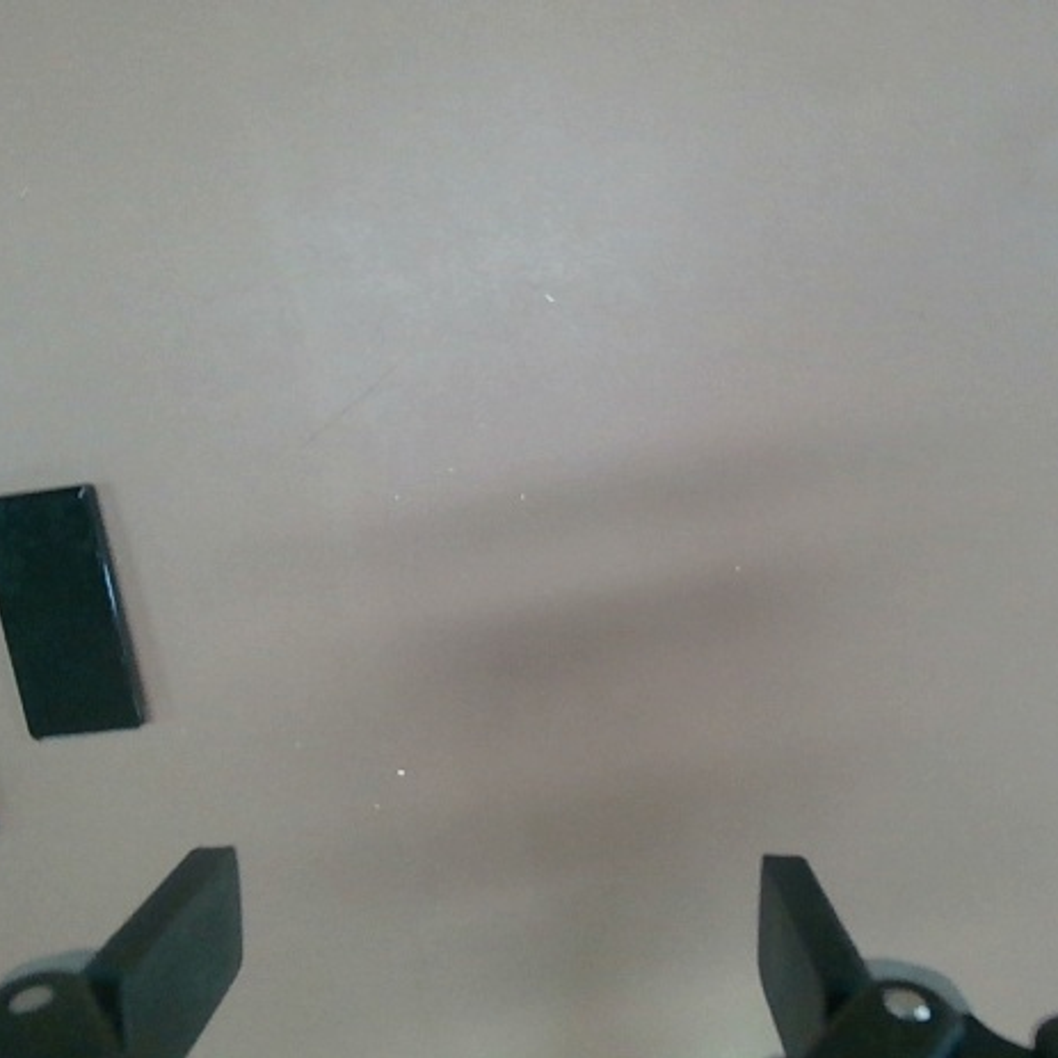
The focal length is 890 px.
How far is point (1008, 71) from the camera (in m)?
0.51
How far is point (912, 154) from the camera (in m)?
0.52
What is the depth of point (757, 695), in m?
0.58
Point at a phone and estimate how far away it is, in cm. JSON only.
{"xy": [46, 554], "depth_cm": 54.0}
